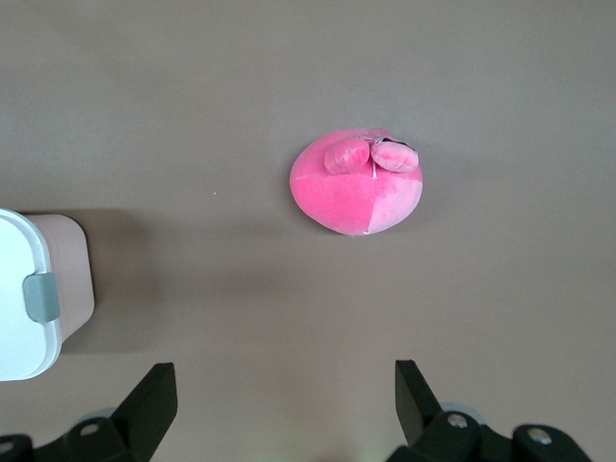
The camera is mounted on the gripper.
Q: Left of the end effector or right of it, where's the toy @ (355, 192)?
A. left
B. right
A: B
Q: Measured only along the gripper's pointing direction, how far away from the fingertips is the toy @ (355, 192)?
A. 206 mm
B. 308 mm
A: B
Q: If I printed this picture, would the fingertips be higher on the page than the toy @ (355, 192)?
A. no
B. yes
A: A
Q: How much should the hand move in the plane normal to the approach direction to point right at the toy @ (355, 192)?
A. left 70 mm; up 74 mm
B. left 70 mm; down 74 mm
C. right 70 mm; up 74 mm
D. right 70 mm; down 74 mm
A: C
